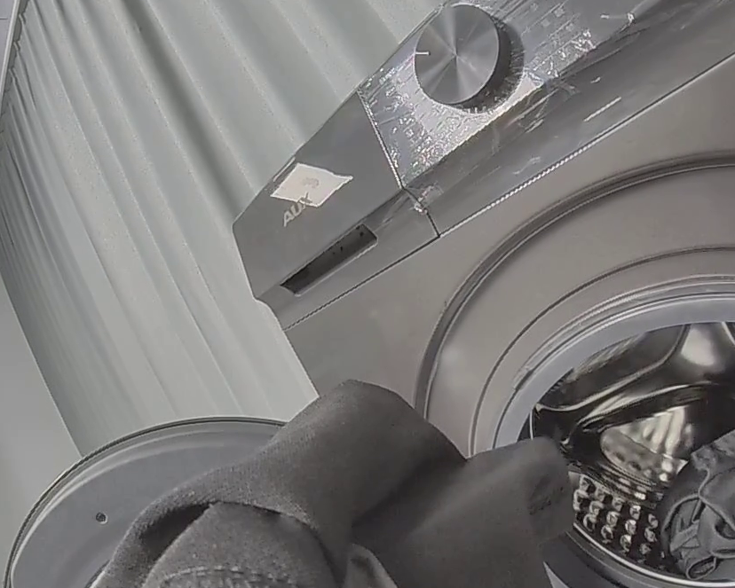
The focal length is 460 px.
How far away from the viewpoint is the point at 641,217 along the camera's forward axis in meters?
0.243

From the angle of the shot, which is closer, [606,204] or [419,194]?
[606,204]

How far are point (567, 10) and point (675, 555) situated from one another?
0.488 m

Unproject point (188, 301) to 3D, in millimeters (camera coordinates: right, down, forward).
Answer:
(-604, 26, 1488)

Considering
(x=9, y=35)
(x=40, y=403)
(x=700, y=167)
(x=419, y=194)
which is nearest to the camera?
(x=700, y=167)

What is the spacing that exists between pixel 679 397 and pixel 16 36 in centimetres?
310.2

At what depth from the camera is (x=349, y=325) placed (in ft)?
1.311

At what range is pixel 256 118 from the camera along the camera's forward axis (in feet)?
3.580

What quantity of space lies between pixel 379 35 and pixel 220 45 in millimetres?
471

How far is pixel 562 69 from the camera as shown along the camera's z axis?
8.88 inches

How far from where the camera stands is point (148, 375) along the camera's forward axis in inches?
73.79

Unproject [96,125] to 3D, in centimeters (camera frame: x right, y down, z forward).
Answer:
(-104.8, -67.4, 155.9)

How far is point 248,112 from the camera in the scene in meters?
1.097

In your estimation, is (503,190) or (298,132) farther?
(298,132)

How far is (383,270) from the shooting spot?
13.97 inches

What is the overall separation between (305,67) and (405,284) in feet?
2.809

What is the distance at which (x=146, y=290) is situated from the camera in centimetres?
164.5

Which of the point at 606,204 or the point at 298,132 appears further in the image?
the point at 298,132

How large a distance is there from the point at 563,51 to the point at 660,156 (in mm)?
75

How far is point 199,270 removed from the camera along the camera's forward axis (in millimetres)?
1393

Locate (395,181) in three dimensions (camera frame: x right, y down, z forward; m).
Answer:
(0.020, -0.077, 0.312)

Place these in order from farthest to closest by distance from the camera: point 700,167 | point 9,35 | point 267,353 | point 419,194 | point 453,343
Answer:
point 9,35, point 267,353, point 453,343, point 419,194, point 700,167

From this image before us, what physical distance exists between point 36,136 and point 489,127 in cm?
265.1
